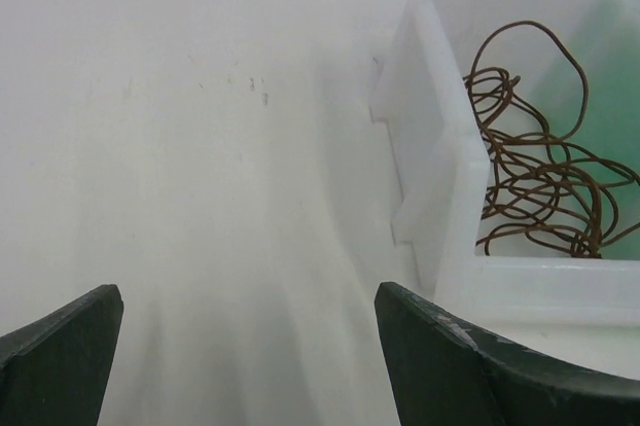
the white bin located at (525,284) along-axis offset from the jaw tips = 1.8 centimeters
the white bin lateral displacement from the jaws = 11.2 centimeters to the right
